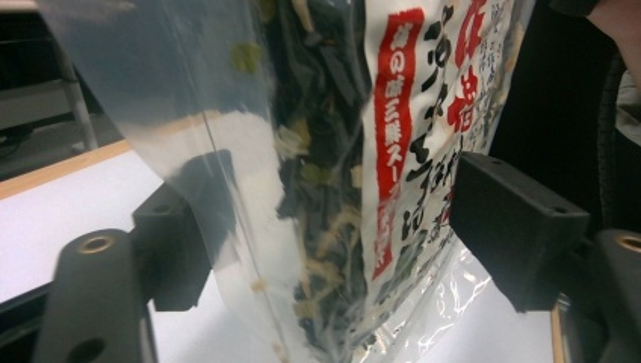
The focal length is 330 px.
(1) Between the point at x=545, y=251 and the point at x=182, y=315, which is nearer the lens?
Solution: The point at x=545, y=251 is nearer.
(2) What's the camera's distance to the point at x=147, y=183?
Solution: Depth: 381mm.
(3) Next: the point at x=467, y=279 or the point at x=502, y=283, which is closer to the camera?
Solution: The point at x=502, y=283, by the look of it.
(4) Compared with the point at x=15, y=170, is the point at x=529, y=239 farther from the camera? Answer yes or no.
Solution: No.
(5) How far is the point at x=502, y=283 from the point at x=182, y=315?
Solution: Estimated: 230mm.
